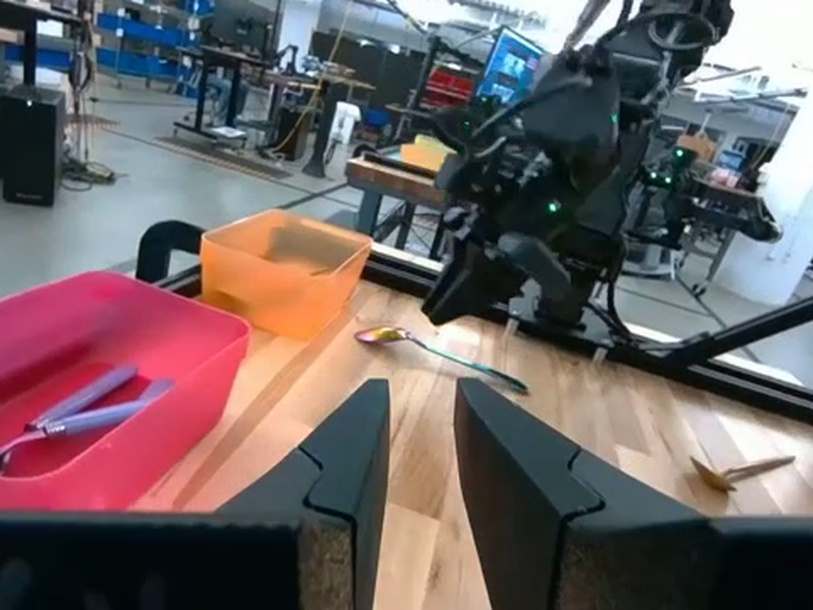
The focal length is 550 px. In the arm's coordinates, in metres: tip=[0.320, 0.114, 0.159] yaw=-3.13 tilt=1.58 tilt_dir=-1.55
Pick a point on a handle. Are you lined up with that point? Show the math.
Handle: at (122, 373)
Going straight down, the gripper lands: below the picture
Gap right in the picture ≈ -0.157 m
Gap up in the picture ≈ 0.239 m
Picture right, in the arm's axes = (cos(yaw), sin(yaw)) = (cos(-3.13), sin(-3.13)) = (-1.000, -0.012)
Picture up, in the arm's axes = (-sin(yaw), cos(yaw)) = (0.012, -1.000)
Move = gap right * picture right + gap up * picture up = -0.157 * (-1.000, -0.012) + 0.239 * (0.012, -1.000) = (0.160, -0.237) m
Target = tip + move = (0.320, 0.114) + (0.160, -0.237) = (0.480, -0.123) m
Length of the move = sqrt(0.160^2 + (-0.237)^2) = 0.286 m
Lined up (within 0.02 m)? 0.286 >= 0.02, so no
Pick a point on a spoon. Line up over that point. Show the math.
Spoon: at (381, 336)
Going straight down, the gripper lands: below the picture
Gap right in the picture ≈ 0.024 m
Gap up in the picture ≈ 0.402 m
Picture right, in the arm's axes = (cos(yaw), sin(yaw)) = (cos(-3.13), sin(-3.13)) = (-1.000, -0.012)
Picture up, in the arm's axes = (-sin(yaw), cos(yaw)) = (0.012, -1.000)
Move = gap right * picture right + gap up * picture up = 0.024 * (-1.000, -0.012) + 0.402 * (0.012, -1.000) = (-0.019, -0.402) m
Target = tip + move = (0.320, 0.114) + (-0.019, -0.402) = (0.301, -0.288) m
Length of the move = sqrt((-0.019)^2 + (-0.402)^2) = 0.402 m
Already lined up (within 0.02 m)? 0.402 >= 0.02, so no
